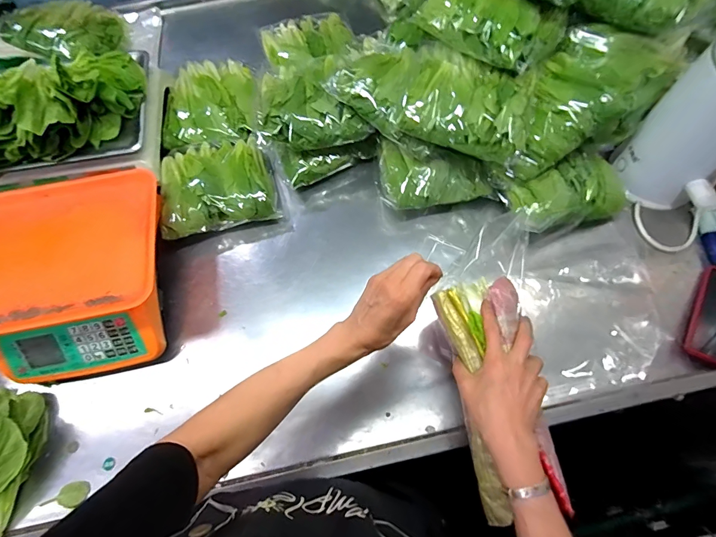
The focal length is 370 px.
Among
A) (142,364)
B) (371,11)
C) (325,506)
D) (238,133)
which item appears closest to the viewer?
(325,506)

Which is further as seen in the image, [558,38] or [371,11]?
[371,11]

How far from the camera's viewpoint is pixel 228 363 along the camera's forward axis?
0.582 meters

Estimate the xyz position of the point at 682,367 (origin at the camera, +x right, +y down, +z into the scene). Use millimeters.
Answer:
(466, 142, 538)

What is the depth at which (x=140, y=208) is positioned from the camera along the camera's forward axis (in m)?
0.566

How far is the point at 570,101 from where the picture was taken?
1.881 feet

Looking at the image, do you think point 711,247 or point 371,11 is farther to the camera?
point 371,11

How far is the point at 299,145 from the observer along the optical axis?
0.628 m

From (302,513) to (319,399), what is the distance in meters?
0.211

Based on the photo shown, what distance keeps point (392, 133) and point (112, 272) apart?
46.8cm

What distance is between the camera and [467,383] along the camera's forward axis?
1.413ft

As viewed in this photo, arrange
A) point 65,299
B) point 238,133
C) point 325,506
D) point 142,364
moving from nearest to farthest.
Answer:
point 325,506, point 65,299, point 142,364, point 238,133

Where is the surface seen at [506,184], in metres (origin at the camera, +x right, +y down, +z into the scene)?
(0.241, -0.137, 0.609)

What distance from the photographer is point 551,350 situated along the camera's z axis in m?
0.568

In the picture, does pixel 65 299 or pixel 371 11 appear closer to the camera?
pixel 65 299

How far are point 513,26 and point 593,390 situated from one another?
0.529 metres

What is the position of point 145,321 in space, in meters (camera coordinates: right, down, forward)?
(-0.317, 0.079, 0.558)

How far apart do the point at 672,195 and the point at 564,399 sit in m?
0.380

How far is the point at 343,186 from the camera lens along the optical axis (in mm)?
729

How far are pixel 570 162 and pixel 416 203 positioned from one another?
0.257 m

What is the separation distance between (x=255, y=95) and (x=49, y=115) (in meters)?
0.319

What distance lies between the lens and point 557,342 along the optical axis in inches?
22.54

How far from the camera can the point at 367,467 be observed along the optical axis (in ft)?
1.628
